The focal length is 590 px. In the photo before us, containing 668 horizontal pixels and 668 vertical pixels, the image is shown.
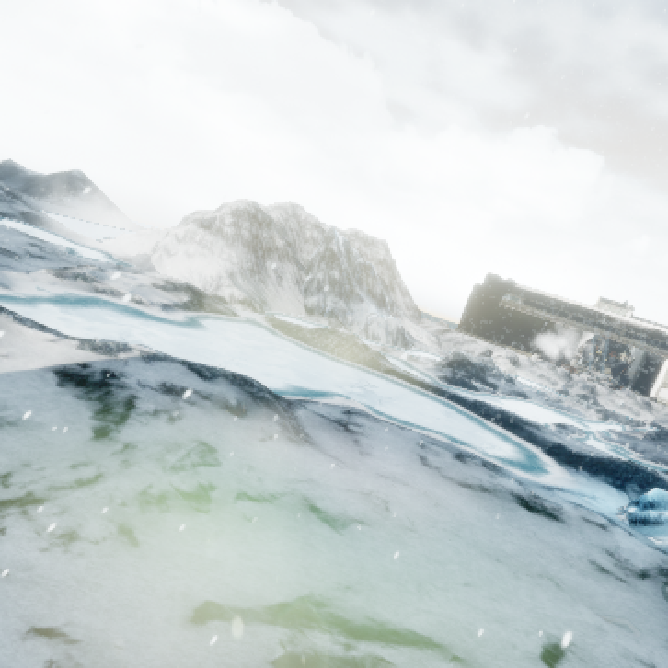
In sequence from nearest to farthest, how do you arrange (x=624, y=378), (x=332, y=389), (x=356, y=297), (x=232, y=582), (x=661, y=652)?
(x=232, y=582), (x=661, y=652), (x=332, y=389), (x=356, y=297), (x=624, y=378)

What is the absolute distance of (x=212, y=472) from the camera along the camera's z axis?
340 inches

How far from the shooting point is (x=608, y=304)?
46.1 m

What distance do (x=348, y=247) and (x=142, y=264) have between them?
1358 cm

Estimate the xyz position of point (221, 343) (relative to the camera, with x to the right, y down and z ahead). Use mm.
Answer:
(-4000, 408, 20803)

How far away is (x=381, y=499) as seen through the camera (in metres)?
9.92

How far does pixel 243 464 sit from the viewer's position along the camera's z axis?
9.37 meters

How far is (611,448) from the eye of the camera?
23.8m

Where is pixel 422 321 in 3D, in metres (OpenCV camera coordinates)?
(6.52, -0.75, 44.43)

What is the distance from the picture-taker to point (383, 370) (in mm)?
23668

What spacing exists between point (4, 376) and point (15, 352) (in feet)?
3.49

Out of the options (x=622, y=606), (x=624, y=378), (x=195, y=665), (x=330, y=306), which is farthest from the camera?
(x=624, y=378)

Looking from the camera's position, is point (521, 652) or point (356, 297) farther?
point (356, 297)

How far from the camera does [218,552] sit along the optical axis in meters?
6.89

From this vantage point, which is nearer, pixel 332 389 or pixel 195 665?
pixel 195 665

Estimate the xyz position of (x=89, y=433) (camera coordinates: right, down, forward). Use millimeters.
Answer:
(-3741, 1541, 8751)

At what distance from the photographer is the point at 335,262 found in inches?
1445

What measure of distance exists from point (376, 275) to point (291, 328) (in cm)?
1459

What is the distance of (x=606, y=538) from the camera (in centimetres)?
1149

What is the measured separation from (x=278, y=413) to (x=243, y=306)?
1653 centimetres

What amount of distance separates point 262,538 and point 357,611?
1.73 m

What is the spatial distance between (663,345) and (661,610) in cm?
4119
